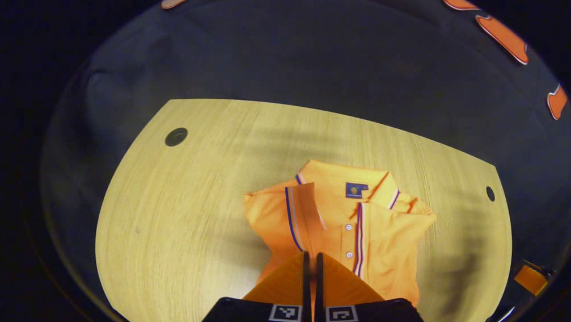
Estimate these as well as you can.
In camera coordinates, the spot at pixel (x=462, y=222) has a depth of 8.6 inches.
In camera coordinates, the spot at pixel (x=256, y=188) has a depth of 11.5 inches.
In camera coordinates, the spot at pixel (x=170, y=254) has a depth of 8.5 inches.
In camera coordinates, the spot at pixel (x=258, y=49) has a depth of 10.8 inches.
In camera coordinates, the spot at pixel (x=322, y=162) has a depth of 11.7 inches.
